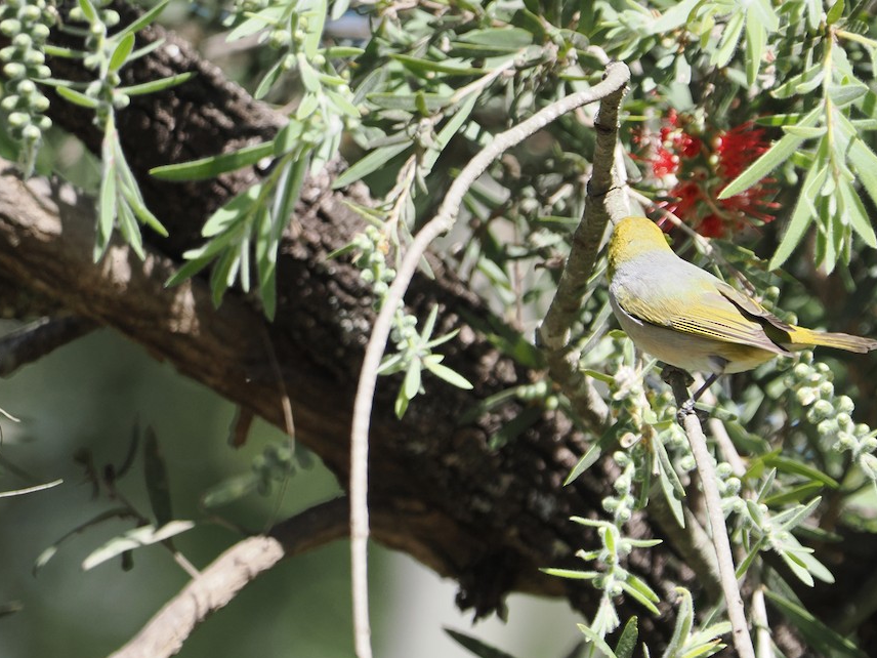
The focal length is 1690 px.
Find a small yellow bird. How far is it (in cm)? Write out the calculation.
Location: (698, 312)
Endpoints: (610, 270), (875, 348)
Size in pixels = sqrt((875 - 610)^2 + (348 - 270)^2) = 276 px
Physical size ≈ 10.7 cm
Distance = focal length * physical size / size in pixels = 1690 * 10.7 / 276 = 65.5 cm
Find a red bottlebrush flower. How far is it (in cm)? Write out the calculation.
Location: (708, 174)
Endpoints: (636, 131), (769, 220)
Size in pixels = sqrt((769 - 636)^2 + (220 - 131)^2) = 160 px
Physical size ≈ 6.5 cm
Distance = focal length * physical size / size in pixels = 1690 * 6.5 / 160 = 68.7 cm
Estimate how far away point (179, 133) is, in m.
0.74
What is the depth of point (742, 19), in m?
0.58
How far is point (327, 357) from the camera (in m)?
0.76
